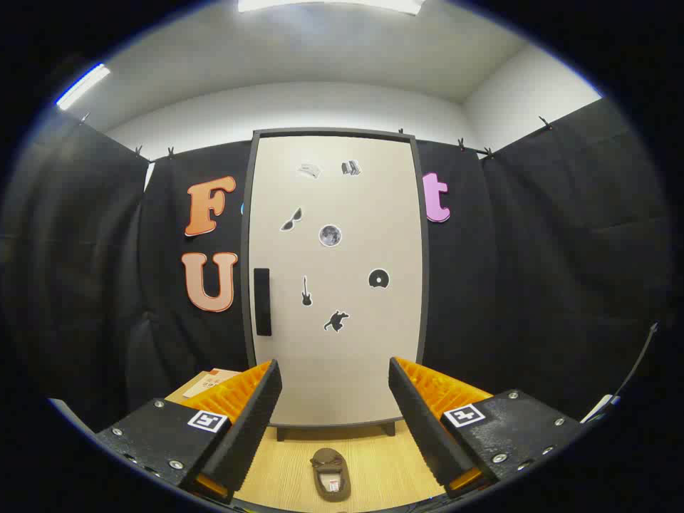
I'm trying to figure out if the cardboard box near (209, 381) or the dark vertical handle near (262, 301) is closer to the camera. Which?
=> The dark vertical handle
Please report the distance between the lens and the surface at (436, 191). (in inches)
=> 39.1 in
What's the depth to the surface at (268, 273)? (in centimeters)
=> 39.9 cm
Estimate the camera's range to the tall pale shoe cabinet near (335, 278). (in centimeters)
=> 41.8 cm
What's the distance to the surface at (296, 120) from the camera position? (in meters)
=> 1.081 m
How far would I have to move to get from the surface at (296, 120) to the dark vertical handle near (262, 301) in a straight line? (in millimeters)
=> 1192 mm
